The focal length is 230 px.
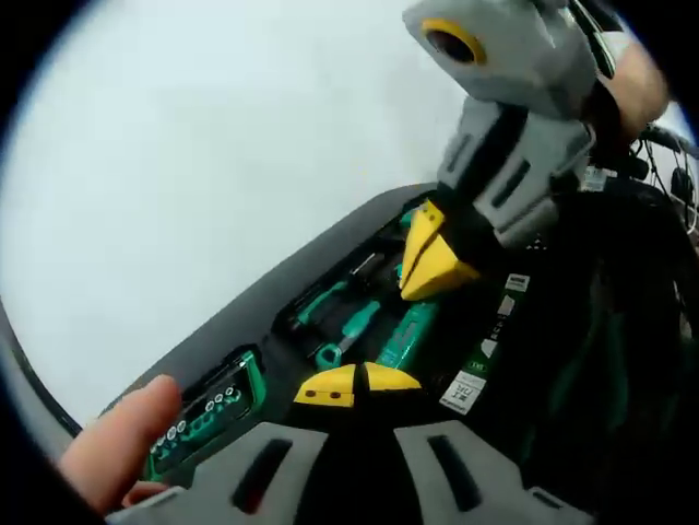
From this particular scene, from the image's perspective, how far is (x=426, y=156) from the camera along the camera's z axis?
73.2 centimetres

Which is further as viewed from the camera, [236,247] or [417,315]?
[236,247]

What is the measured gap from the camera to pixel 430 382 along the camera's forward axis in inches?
4.03

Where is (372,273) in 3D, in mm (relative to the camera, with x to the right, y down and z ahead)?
(18, 12, 222)

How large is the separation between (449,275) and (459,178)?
0.053 m

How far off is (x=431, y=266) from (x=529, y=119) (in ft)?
0.302

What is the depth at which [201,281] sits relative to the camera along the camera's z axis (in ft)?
1.298

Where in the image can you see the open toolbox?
(235, 317)

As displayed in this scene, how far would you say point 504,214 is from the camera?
8.1cm

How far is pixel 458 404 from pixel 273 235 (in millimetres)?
468

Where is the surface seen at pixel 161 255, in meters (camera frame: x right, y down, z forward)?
(-0.380, -0.013, 0.336)

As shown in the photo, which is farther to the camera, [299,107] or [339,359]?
[299,107]

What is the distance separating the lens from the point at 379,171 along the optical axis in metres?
0.623

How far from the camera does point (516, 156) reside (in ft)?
0.250

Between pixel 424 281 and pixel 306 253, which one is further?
pixel 306 253

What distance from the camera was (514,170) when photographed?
7.7 cm

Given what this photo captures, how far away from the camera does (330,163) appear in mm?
530

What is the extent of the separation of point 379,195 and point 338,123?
22.6 centimetres
